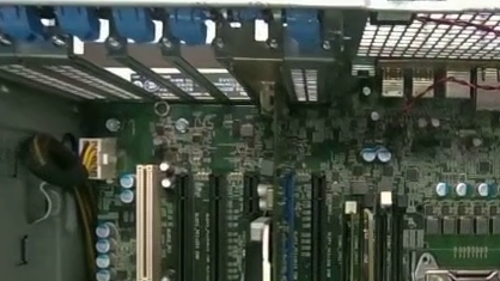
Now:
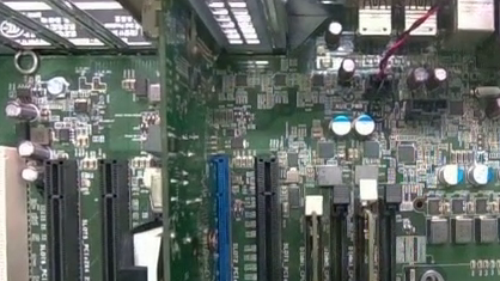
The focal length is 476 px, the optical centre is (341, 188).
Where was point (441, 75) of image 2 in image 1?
[436, 123]
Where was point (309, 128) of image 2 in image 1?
[346, 155]
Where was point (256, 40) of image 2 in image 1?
[315, 100]
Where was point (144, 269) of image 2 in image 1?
[259, 245]
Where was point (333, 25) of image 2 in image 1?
[364, 89]
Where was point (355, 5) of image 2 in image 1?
[380, 76]
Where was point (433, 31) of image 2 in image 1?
[431, 96]
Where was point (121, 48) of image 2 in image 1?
[223, 100]
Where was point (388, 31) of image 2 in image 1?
[401, 94]
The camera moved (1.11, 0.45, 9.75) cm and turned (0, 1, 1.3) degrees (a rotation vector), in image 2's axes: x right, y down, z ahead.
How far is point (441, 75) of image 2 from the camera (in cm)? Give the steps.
Same point in image 1: (436, 123)
Lens distortion: small
Corrected for the turn = (436, 123) rotated by (0, -1, -1.3) degrees = (426, 121)
Shift in y = 121 − 75 = 46 px
Pixels from centre = 121 − 188 = -67 px
Depth = (focal length × move down − pixels from centre × move ahead) / shift = (476 × 0.45 − (-67) × 9.75) / 46 = (214.2 − (-653.25)) / 46 = 867.45 / 46 = 18.9 cm
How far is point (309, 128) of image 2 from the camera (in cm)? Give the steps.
Same point in image 1: (346, 155)
Lens distortion: small
Corrected for the turn = (346, 155) rotated by (0, -1, -1.3) degrees = (337, 155)
Shift in x = 337 − 309 = 28 px
Pixels from centre = 337 − 341 = -4 px
Depth = (focal length × move right − pixels from centre × move ahead) / shift = (476 × 1.11 − (-4) × 9.75) / 28 = (528.36 − (-39)) / 28 = 567.36 / 28 = 20.3 cm
